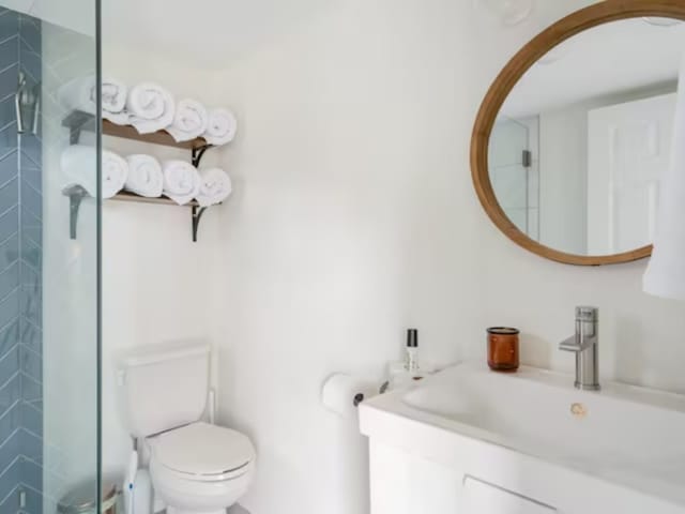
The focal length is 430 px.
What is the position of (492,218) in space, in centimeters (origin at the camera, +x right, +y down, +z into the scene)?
(43, -11, 124)

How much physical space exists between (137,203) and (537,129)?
1747 millimetres

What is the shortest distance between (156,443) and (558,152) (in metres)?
1.86

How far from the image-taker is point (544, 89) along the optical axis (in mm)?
1186

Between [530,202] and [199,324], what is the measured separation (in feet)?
5.72

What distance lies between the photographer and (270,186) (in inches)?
78.8

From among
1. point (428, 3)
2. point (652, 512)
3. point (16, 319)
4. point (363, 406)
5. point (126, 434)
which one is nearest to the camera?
point (652, 512)

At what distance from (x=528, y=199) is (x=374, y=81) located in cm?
72

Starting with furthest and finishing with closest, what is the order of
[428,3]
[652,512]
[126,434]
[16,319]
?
[126,434]
[16,319]
[428,3]
[652,512]

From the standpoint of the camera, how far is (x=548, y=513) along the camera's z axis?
725 mm

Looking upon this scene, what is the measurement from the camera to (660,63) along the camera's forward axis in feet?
3.32

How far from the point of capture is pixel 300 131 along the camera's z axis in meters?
1.85

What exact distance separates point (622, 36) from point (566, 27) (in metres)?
0.13

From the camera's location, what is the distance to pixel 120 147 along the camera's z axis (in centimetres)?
203

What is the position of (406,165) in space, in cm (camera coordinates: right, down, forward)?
(22, -31, 148)

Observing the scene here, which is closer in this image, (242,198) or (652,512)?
(652,512)

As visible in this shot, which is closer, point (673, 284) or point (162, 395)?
point (673, 284)

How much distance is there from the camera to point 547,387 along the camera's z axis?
103 cm

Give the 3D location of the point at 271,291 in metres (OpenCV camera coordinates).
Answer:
(-0.33, 0.16, 1.99)

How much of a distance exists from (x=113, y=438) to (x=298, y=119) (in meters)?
1.67

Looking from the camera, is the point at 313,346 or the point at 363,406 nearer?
the point at 363,406

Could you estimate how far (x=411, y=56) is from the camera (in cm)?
147

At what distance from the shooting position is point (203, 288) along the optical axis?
7.54 feet
